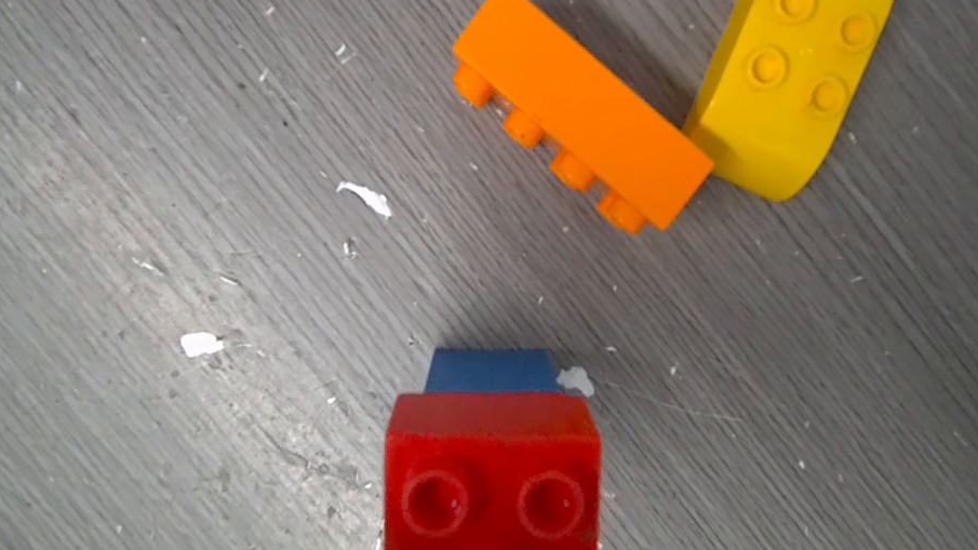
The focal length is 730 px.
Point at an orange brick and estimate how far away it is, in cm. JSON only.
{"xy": [576, 103], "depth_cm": 16.4}
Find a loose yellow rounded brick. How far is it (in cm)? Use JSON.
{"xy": [790, 61], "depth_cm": 17.4}
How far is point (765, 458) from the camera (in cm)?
20.2
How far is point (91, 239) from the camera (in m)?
0.198
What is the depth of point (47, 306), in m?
0.200
